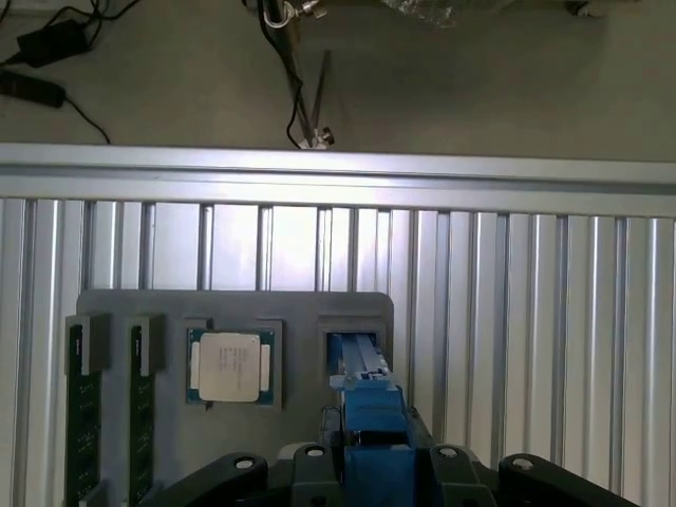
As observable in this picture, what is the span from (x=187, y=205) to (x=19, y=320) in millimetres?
136

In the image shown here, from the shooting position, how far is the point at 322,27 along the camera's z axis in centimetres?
116.8

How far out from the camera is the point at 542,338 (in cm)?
27.5

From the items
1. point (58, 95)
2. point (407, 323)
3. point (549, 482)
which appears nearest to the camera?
point (549, 482)

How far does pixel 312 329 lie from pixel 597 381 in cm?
19.3

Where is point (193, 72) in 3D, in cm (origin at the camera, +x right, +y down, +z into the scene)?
(-40.1, -52.0, 115.4)

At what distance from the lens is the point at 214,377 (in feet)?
0.820

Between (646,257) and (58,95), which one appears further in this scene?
(58,95)

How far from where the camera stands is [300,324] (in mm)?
265

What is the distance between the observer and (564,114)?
1.163 metres

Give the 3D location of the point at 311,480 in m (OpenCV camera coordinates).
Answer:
(-0.005, 0.046, 0.086)

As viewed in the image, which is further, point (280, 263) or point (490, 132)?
point (490, 132)

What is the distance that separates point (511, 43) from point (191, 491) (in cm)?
137.9

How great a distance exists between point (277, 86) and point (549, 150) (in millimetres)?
783

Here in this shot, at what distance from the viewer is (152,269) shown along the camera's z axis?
279 mm

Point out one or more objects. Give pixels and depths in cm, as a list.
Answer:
- tray (296,318): 26.5 cm
- disk (363,407): 11.3 cm
- square CPU chip (232,365): 25.0 cm

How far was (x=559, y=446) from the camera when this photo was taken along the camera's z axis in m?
0.273

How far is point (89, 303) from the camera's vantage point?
265 millimetres
